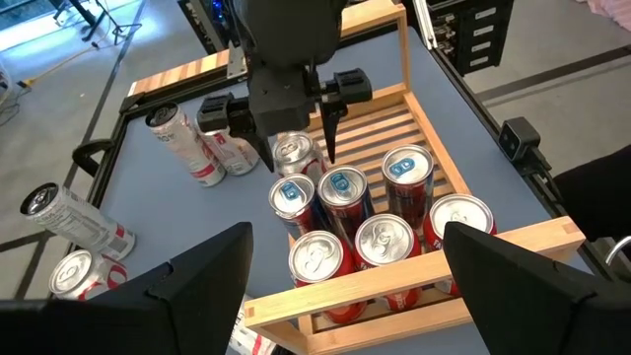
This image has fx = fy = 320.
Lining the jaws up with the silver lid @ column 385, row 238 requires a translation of 5.1 centimeters to the right and 9.7 centimeters down.
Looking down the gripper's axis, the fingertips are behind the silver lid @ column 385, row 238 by 16.5 centimeters.
